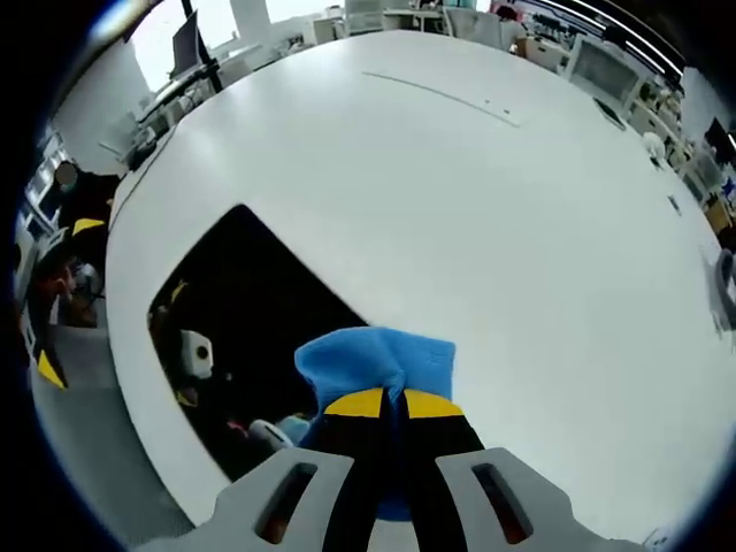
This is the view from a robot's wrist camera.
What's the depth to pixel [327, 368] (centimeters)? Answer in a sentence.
The distance from the camera to pixel [327, 368] comes out to 12 cm.
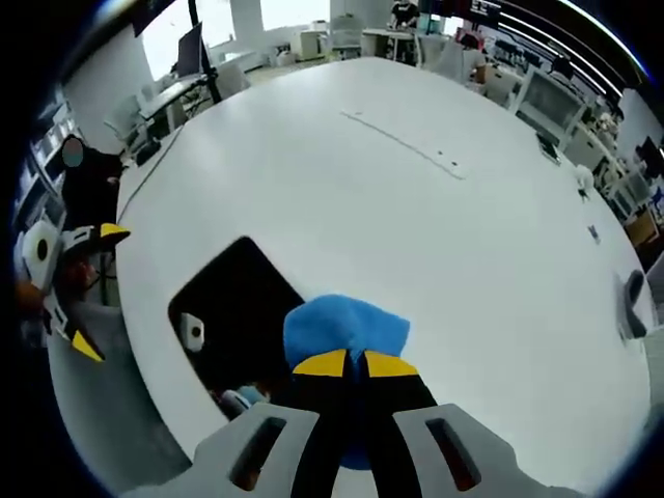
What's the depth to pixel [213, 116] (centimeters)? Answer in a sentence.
The distance from the camera to pixel [213, 116] comes out to 47 cm.
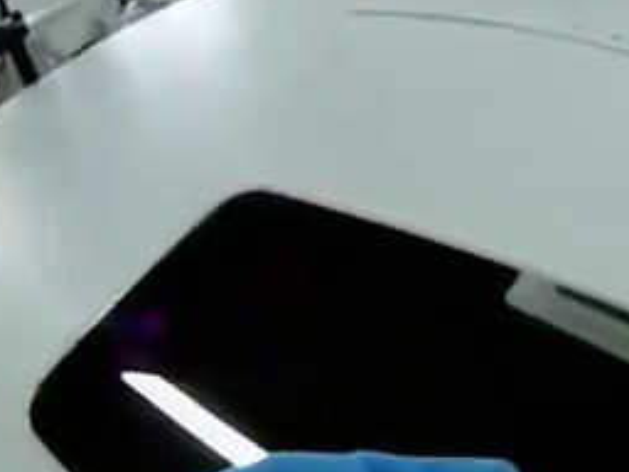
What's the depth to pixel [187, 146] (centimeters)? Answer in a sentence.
The distance from the camera to pixel [187, 146] comes out to 35 cm.
